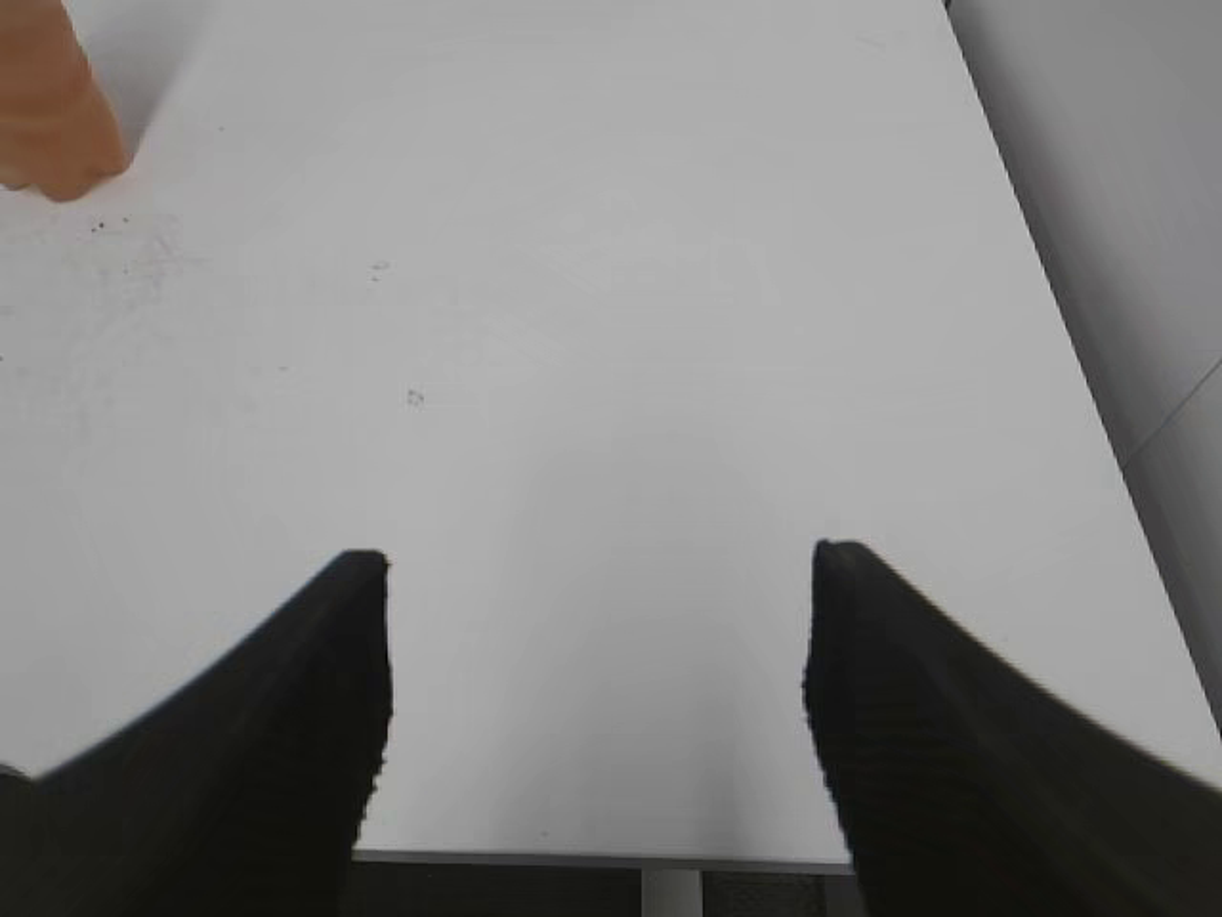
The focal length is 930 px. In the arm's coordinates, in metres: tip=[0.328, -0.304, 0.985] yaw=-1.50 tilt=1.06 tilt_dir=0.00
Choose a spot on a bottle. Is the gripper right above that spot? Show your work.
Bottle: at (62, 142)
Where the gripper would land: (517, 915)
Error right in the picture ≈ -0.229 m
Error up in the picture ≈ 0.326 m
Picture right, in the arm's axes = (cos(yaw), sin(yaw)) = (cos(-1.50), sin(-1.50)) = (0.071, -0.997)
Picture up, in the arm's axes = (-sin(yaw), cos(yaw)) = (0.997, 0.071)
Move = error right × picture right + error up × picture up = -0.229 × (0.071, -0.997) + 0.326 × (0.997, 0.071) = (0.309, 0.251) m
New position = tip + move = (0.328, -0.304) + (0.309, 0.251) = (0.637, -0.053) m
Length of the move = √(0.309² + 0.251²) = 0.398 m
Lined up (within 0.02 m)? 0.398 ≥ 0.02, so no
